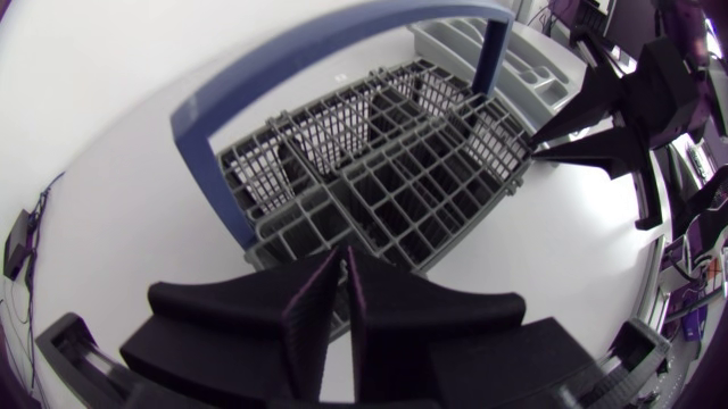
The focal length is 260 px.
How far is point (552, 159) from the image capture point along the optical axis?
14.5cm

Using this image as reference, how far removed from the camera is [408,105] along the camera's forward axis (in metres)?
0.195

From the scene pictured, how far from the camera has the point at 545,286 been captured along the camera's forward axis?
0.220 metres

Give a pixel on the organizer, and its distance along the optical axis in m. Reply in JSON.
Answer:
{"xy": [512, 51], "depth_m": 0.470}

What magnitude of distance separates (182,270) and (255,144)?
19.2 centimetres

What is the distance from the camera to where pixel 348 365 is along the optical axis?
195 millimetres

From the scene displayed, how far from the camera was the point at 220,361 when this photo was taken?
0.033 meters

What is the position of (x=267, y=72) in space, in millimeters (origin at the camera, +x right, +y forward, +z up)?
(-27, 73, 36)

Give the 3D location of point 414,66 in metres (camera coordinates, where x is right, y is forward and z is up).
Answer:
(0.057, 0.218, 0.111)

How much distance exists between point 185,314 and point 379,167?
136mm

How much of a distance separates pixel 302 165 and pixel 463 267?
0.193 meters

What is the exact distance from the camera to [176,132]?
0.067 m

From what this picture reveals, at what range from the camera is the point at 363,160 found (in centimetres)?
16.0

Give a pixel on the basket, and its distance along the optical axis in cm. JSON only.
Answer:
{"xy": [398, 183], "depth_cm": 16.4}

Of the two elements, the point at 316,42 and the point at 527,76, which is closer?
the point at 316,42

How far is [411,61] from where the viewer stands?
21.5cm

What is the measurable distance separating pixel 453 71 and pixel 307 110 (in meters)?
0.314

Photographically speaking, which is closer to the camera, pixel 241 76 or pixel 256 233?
pixel 241 76

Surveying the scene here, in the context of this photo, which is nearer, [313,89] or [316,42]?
[316,42]
